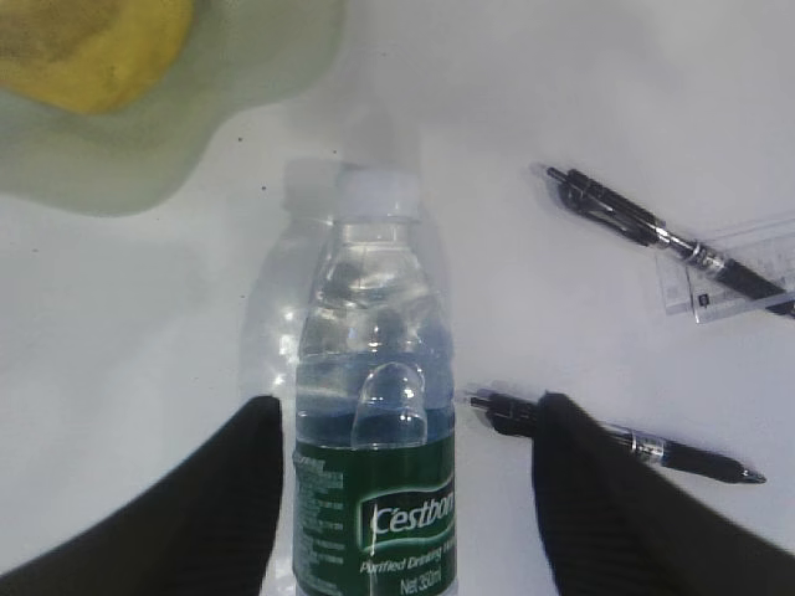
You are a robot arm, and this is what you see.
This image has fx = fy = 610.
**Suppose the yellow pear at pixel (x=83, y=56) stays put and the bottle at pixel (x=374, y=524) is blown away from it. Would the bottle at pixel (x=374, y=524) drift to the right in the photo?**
yes

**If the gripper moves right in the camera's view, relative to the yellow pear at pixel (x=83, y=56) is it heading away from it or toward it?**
away from it

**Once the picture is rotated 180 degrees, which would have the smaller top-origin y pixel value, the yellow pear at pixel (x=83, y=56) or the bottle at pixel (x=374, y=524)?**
the bottle

